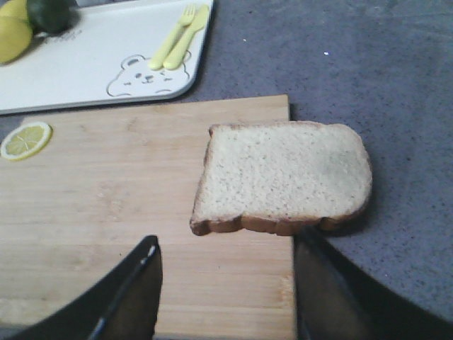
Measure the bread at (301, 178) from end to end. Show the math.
True size: about 13.3 cm
Opposite edges: (201, 177), (371, 179)
Apparent size = sqrt((371 - 201)^2 + (179 - 177)^2) = 170 px
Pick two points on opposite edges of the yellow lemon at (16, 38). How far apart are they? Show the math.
True size: about 6.0 cm
Opposite edges: (16, 18), (16, 57)
Apparent size = 57 - 18 = 39 px
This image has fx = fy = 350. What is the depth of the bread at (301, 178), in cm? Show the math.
Distance from the camera = focal length * true size / apparent size = 350 * 13.3 / 170 = 27.4 cm
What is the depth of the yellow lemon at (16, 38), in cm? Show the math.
Distance from the camera = focal length * true size / apparent size = 350 * 6.0 / 39 = 53.8 cm
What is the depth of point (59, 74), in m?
0.52
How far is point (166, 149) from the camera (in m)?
0.35
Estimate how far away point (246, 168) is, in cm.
29.2
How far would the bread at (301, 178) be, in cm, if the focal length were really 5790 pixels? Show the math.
Distance from the camera = focal length * true size / apparent size = 5790 * 13.3 / 170 = 453.0 cm
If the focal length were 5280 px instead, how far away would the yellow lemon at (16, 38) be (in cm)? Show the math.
Distance from the camera = focal length * true size / apparent size = 5280 * 6.0 / 39 = 812.3 cm
